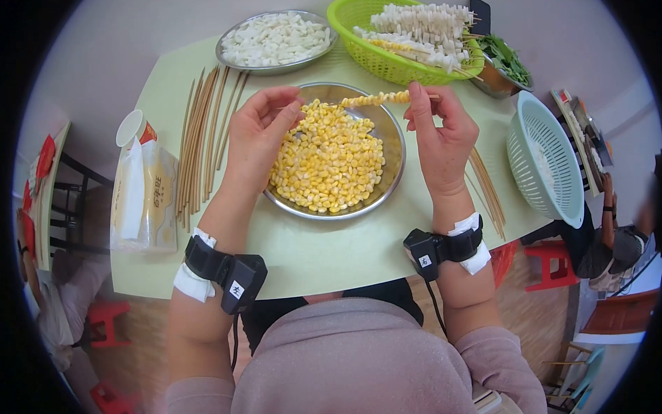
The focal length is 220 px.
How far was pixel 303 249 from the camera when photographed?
0.904ft

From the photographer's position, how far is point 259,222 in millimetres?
276

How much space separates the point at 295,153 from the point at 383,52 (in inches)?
7.87

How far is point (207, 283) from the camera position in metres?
0.187

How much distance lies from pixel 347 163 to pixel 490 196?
0.275 m

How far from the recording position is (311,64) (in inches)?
13.87

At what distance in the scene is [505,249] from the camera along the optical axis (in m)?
0.969

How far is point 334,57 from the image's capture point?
0.362 metres

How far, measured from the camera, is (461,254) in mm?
220

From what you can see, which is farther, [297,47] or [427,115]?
[297,47]

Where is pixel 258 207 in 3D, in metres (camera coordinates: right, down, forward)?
(-0.098, 0.001, 0.280)

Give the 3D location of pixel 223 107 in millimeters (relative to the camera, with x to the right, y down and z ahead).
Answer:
(-186, -169, 309)

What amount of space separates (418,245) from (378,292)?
1.027 feet

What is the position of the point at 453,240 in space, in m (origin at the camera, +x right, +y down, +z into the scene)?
(0.143, 0.041, 0.223)

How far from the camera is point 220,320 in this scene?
0.642ft

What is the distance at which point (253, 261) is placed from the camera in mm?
192

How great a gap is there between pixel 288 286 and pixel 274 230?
0.248 ft

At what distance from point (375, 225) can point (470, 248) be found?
0.132m

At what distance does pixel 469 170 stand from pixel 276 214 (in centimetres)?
33.5

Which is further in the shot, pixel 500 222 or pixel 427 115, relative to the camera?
pixel 500 222
